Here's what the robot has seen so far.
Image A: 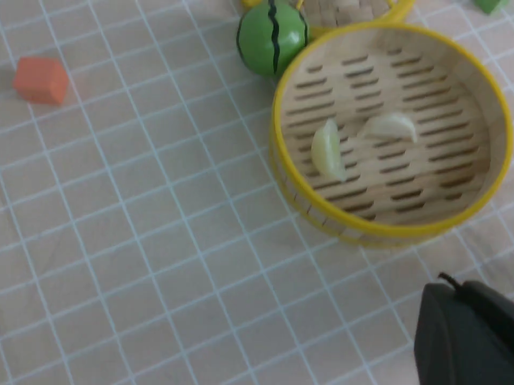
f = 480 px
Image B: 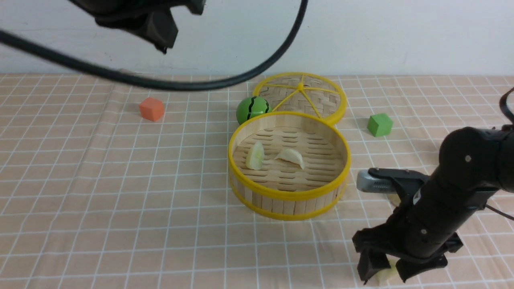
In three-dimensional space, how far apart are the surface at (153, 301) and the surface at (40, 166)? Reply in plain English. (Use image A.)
The distance from the surface at (153, 301) to the surface at (40, 166) is 17.5 centimetres.
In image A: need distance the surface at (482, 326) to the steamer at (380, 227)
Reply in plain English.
A straight line from the surface at (482, 326) to the steamer at (380, 227) would be 32.1 centimetres long.
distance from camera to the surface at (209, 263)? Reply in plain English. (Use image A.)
The z-distance from the camera to the surface at (209, 263) is 45.9 centimetres.
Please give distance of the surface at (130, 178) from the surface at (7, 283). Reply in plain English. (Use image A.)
Measured in 3D, the distance from the surface at (130, 178) to the surface at (7, 283) is 14.5 centimetres.
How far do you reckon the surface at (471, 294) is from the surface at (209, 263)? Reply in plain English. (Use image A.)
The 3D distance between the surface at (471, 294) and the surface at (209, 263) comes to 36.7 centimetres.
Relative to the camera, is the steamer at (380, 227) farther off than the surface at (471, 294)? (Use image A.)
yep
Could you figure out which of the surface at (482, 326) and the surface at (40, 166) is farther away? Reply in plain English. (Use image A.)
Measured from the camera, the farther of the surface at (482, 326) and the surface at (40, 166) is the surface at (40, 166).
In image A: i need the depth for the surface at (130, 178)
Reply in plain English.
Measured from the camera, the surface at (130, 178) is 48.1 centimetres away.
